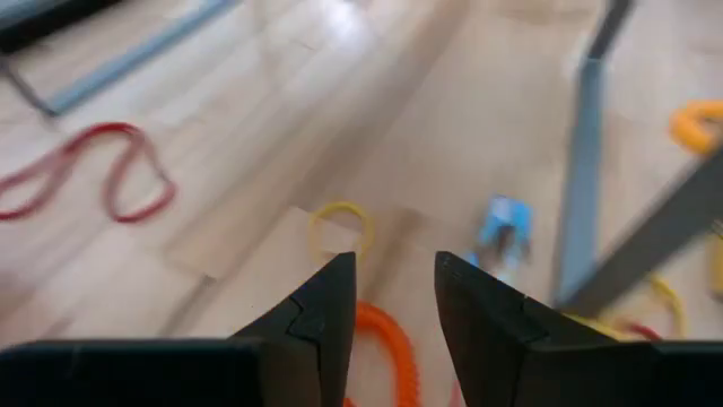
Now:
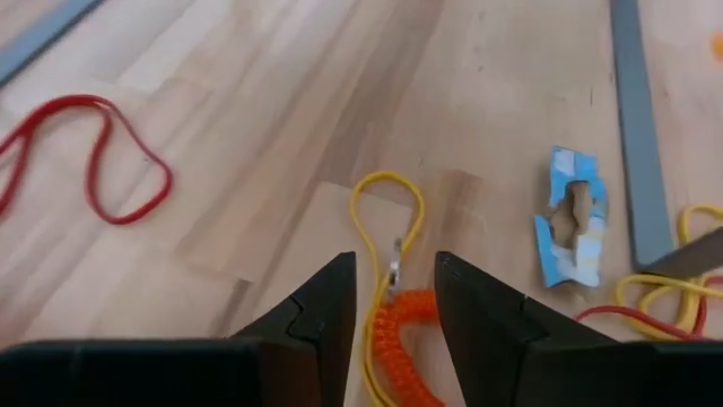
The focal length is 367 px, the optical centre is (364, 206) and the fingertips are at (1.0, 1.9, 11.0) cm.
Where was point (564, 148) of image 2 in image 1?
[503, 197]
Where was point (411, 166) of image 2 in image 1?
[367, 201]
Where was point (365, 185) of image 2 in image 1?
[325, 213]
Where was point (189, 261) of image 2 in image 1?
[170, 258]
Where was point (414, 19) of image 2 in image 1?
[400, 84]
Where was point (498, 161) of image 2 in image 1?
[444, 203]
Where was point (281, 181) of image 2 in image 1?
[258, 202]
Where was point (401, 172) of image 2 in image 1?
[358, 204]
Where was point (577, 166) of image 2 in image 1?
[511, 213]
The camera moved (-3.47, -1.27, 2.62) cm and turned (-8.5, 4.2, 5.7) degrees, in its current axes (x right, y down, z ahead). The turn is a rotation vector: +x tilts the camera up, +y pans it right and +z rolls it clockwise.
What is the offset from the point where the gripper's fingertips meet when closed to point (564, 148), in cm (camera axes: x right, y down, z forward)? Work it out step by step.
Match in image 1: (503, 197)
Lens distortion: small
With the camera's turn undone = (503, 197) rotated by (8.5, -4.2, -5.7) degrees = (471, 130)
Disparity in x = 471 − 564 = -93 px
Pixels from centre = 471 − 364 = 107 px
Depth = (focal length × move right − pixels from centre × move ahead) / disparity = (367 × (-3.47) − 107 × 2.62) / (-93) = (-1273.49 − 280.34) / (-93) = -1553.83 / (-93) = 16.7 cm
Right of the camera = (x − centre x) × depth / focal length = (564 − 364) × 16.7 / 367 = 9.1 cm
Down from the camera = (y − centre y) × depth / focal length = (148 − 206) × 16.7 / 367 = -2.6 cm
Offset = (right, down, depth) − fingertips = (9.1, -2.6, 16.7) − (1.0, 1.9, 11.0) = (8.1, -4.5, 5.7) cm
Would closing now pinch that exact spot? no
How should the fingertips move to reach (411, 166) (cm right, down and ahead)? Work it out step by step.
Match in image 1: (367, 201)
Lens distortion: small
With the camera's turn undone = (367, 201) rotated by (8.5, -4.2, -5.7) degrees = (337, 147)
Disparity in x = 337 − 411 = -74 px
Pixels from centre = 337 − 364 = -27 px
Depth = (focal length × move right − pixels from centre × move ahead) / disparity = (367 × (-3.47) − (-27) × 2.62) / (-74) = (-1273.49 − (-70.74)) / (-74) = -1202.75 / (-74) = 16.3 cm
Right of the camera = (x − centre x) × depth / focal length = (411 − 364) × 16.3 / 367 = 2.1 cm
Down from the camera = (y − centre y) × depth / focal length = (166 − 206) × 16.3 / 367 = -1.8 cm
Offset = (right, down, depth) − fingertips = (2.1, -1.8, 16.3) − (1.0, 1.9, 11.0) = (1.1, -3.7, 5.3) cm
Would closing now pinch that exact spot? no
